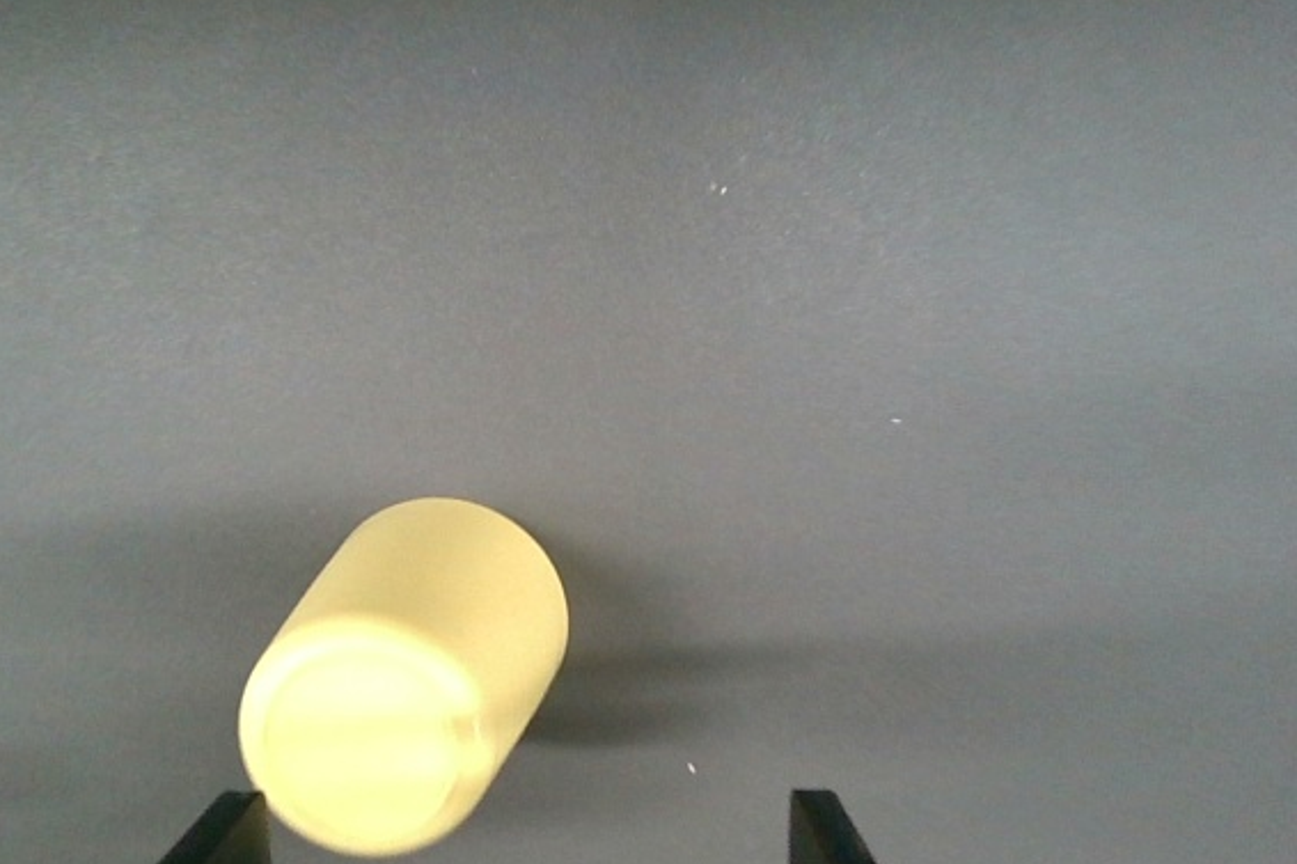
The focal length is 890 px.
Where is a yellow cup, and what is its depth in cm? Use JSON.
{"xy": [392, 695], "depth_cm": 18.5}
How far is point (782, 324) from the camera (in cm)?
25.2
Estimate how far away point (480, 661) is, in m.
0.196
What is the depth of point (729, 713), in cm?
27.7
